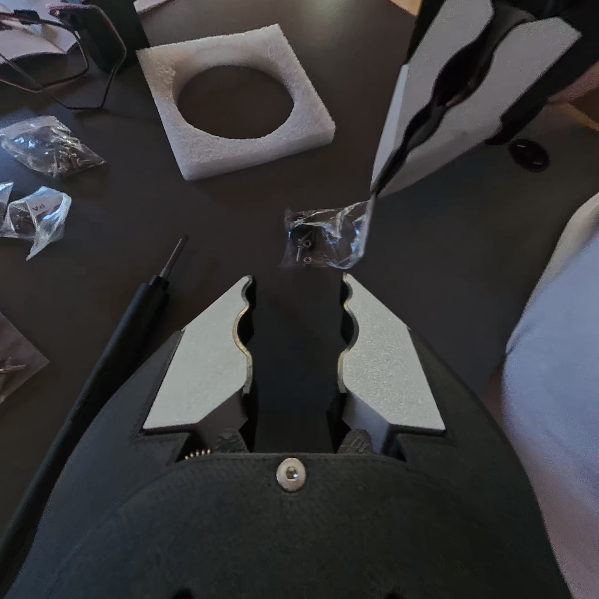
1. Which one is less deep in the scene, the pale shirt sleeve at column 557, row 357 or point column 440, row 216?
pale shirt sleeve at column 557, row 357
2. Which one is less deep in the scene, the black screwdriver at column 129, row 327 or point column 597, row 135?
black screwdriver at column 129, row 327
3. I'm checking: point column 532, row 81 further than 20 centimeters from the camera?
no
